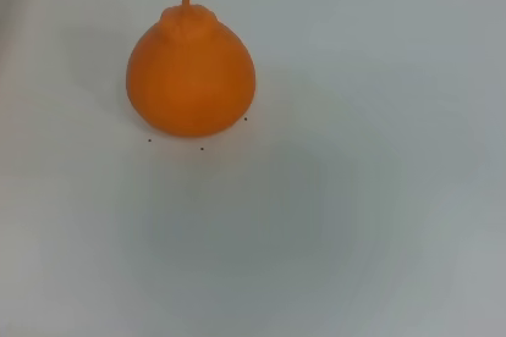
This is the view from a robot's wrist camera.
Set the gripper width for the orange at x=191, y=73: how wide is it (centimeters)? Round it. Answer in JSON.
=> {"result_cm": 8}
